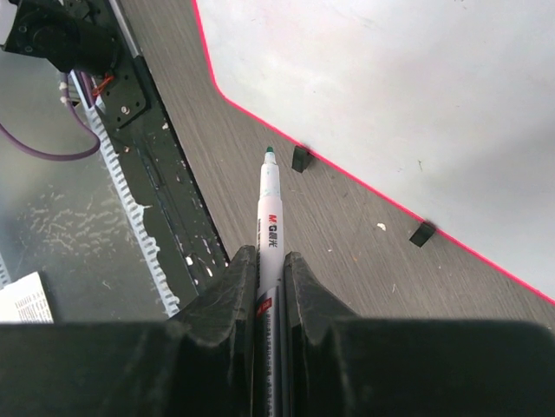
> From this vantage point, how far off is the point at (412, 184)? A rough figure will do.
314 mm
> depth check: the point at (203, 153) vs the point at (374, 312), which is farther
the point at (203, 153)
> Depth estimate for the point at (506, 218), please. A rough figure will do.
272 mm
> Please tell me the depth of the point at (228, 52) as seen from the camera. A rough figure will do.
349 mm
